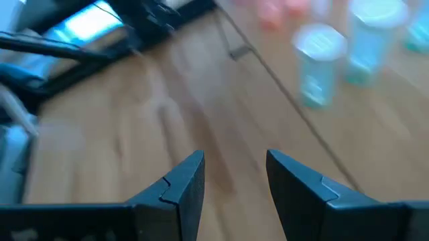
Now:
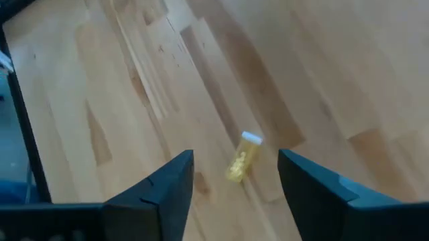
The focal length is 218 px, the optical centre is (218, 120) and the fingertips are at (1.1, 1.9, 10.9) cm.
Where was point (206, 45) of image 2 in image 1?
[173, 119]
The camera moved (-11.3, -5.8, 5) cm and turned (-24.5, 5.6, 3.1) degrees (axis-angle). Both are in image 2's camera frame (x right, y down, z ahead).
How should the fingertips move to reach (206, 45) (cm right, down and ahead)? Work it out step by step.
In image 1: (173, 119)
Lens distortion: small
Corrected for the turn = (173, 119) rotated by (24.5, -5.6, -3.1) degrees = (141, 22)
Disparity in x = 141 − 206 = -65 px
Pixels from centre = 141 − 218 = -77 px
Depth = (focal length × move right − pixels from centre × move ahead) ÷ disparity = (218 × (-11.3) − (-77) × 5) ÷ (-65) = (-2463.4 − (-385)) ÷ (-65) = -2078.4 ÷ (-65) = 32.0 cm
Right of the camera ≈ -1.9 cm
Down from the camera ≈ -11.1 cm
Offset = (right, down, depth) − fingertips = (-1.9, -11.1, 32.0) − (1.1, 1.9, 10.9) = (-3.0, -13.0, 21.1) cm
Is that point where the fingertips would close? no
